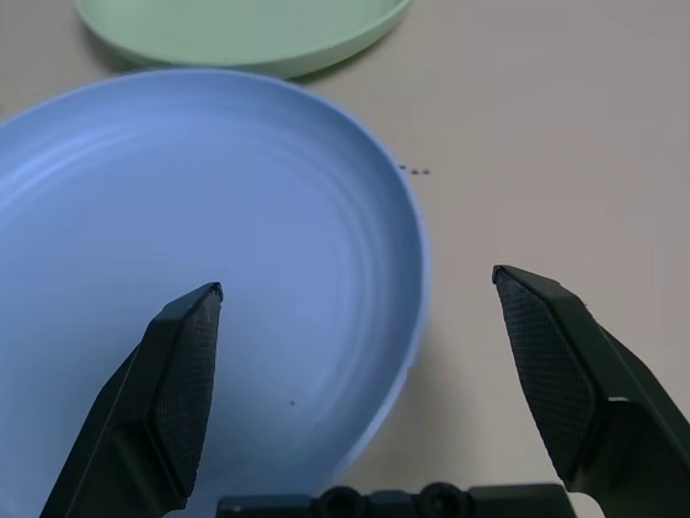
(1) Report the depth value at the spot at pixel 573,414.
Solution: ~0.087 meters
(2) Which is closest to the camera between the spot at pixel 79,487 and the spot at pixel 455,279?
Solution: the spot at pixel 79,487
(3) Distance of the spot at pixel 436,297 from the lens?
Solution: ~0.177 meters
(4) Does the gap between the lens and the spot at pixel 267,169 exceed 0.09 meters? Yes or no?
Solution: yes
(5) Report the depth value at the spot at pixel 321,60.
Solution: ~0.235 meters
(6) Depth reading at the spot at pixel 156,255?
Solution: ~0.189 meters
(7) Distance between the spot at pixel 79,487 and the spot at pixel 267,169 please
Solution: ~0.163 meters
